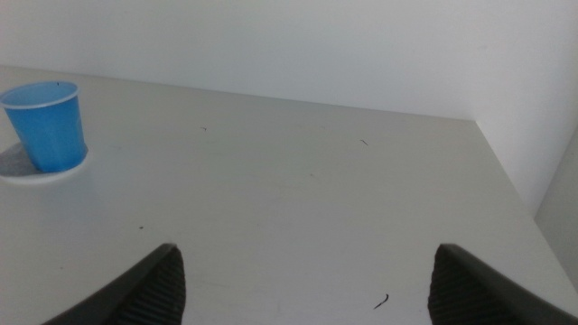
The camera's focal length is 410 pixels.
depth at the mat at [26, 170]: 42.1cm.
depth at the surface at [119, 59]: 66.8cm.
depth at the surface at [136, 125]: 53.4cm.
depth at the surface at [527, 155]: 64.6cm.
